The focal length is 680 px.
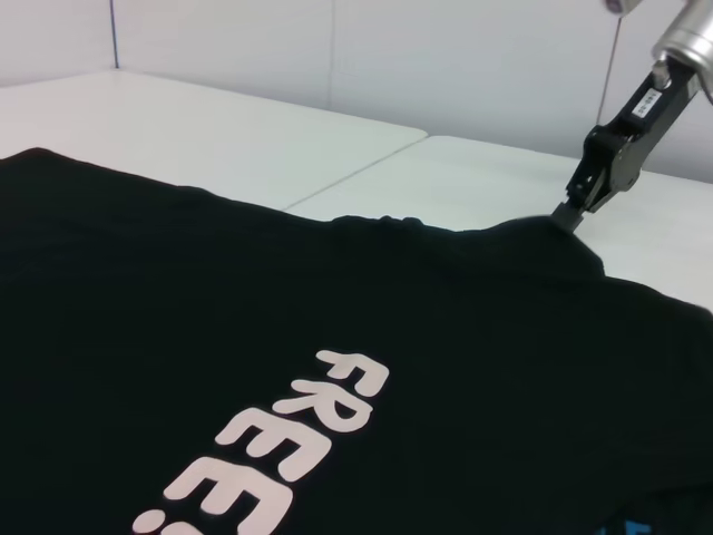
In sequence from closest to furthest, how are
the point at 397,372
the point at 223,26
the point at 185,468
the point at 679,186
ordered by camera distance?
the point at 185,468
the point at 397,372
the point at 679,186
the point at 223,26

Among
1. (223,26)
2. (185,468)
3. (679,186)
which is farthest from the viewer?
(223,26)

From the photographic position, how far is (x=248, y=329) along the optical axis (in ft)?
1.380

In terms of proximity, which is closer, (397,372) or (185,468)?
(185,468)

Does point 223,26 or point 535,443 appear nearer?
point 535,443

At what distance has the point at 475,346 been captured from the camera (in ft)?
1.376

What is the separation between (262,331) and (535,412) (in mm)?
167

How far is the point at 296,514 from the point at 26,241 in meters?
0.332

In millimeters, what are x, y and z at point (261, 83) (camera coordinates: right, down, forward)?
(-125, -270, 975)

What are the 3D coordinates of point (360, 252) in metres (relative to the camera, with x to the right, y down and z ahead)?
(0.009, -0.015, 0.530)

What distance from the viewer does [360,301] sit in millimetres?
461

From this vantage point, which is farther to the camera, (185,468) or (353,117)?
(353,117)

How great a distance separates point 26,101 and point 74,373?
2.017 ft

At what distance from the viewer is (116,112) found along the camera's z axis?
33.51 inches

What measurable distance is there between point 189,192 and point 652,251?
40.6 cm

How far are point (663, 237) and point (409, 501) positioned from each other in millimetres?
419

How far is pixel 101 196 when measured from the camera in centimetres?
59.4

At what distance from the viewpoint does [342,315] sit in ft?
1.454

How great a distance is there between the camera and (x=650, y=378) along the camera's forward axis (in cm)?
40.0

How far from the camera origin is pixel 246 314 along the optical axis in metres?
0.436

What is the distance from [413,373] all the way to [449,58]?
57.8cm

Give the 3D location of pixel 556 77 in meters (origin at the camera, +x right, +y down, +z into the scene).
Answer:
(0.248, -0.232, 0.817)

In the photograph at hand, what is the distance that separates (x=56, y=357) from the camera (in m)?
0.383
